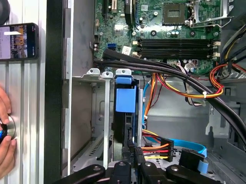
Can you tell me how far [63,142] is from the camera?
16.5 centimetres

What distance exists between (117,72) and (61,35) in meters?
0.070

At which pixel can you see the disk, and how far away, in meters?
(123, 127), 0.174 meters

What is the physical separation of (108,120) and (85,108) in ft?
0.406

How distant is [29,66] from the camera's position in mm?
349

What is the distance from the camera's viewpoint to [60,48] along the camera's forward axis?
0.159 m

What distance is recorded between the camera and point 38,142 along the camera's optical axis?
35.1cm

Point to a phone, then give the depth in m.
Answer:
(19, 41), 0.336 m

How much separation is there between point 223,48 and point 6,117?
476mm

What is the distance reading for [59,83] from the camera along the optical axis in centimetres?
15.9

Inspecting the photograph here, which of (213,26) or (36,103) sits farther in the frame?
(36,103)

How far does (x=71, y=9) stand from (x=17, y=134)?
0.331 m

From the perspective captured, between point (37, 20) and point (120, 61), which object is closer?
point (120, 61)

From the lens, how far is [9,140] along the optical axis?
0.338 m

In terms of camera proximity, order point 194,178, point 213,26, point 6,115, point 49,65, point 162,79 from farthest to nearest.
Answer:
point 6,115 → point 213,26 → point 162,79 → point 49,65 → point 194,178

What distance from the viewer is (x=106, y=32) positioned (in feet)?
1.023

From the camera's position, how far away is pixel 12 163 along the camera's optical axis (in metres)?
0.344

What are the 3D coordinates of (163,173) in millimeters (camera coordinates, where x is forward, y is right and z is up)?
(103, 28, -54)

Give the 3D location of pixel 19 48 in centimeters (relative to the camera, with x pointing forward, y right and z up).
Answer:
(33.7, -23.3, 10.2)
